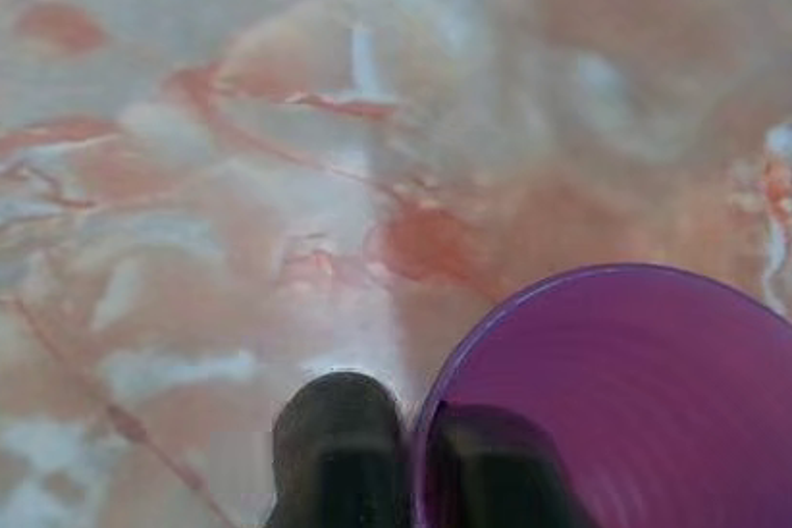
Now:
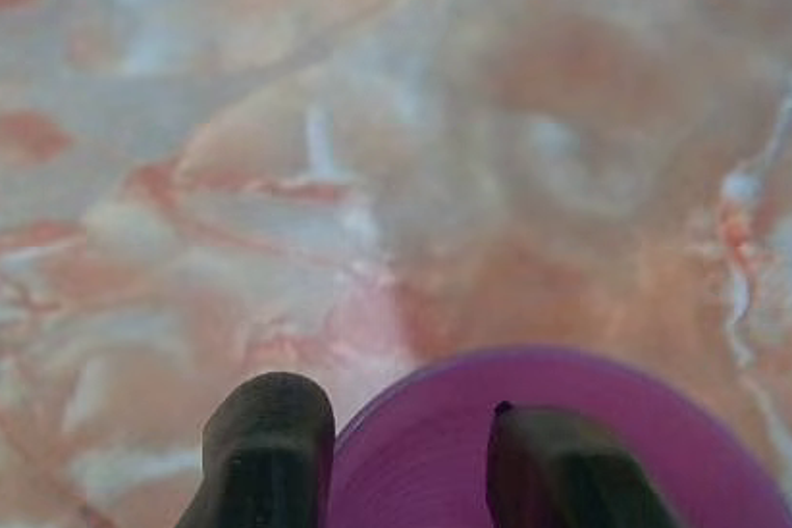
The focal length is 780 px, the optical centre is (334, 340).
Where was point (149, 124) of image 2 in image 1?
[189, 26]
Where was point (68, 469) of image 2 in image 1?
[96, 368]
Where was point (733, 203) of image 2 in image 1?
[776, 157]
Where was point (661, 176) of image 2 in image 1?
[707, 124]
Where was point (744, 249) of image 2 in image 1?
[784, 204]
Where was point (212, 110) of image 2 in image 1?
[255, 18]
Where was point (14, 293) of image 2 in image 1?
[45, 188]
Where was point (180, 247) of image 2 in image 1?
[218, 154]
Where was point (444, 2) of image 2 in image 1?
out of view
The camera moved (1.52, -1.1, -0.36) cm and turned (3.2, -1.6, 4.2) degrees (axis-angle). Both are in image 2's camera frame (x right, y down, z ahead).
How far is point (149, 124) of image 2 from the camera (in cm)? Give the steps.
In image 1: (189, 26)
Lens distortion: small
Without the rotation = (189, 26) rotated by (-3.2, 1.6, -4.2) degrees = (194, 87)
Parallax in x = 194 − 149 = 45 px
Pixels from centre = 194 − 334 = -140 px
Depth = (focal length × move right − pixels from centre × move ahead) / parallax = (780 × 1.52 − (-140) × (-0.36)) / 45 = (1185.6 − 50.4) / 45 = 1135.2 / 45 = 25.2 cm
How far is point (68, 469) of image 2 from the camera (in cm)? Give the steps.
In image 1: (96, 368)
Lens distortion: small
Without the rotation = (96, 368) rotated by (-3.2, 1.6, -4.2) degrees = (123, 428)
Parallax in x = 123 − 68 = 55 px
Pixels from centre = 123 − 334 = -211 px
Depth = (focal length × move right − pixels from centre × move ahead) / parallax = (780 × 1.52 − (-211) × (-0.36)) / 55 = (1185.6 − 75.96) / 55 = 1109.64 / 55 = 20.2 cm
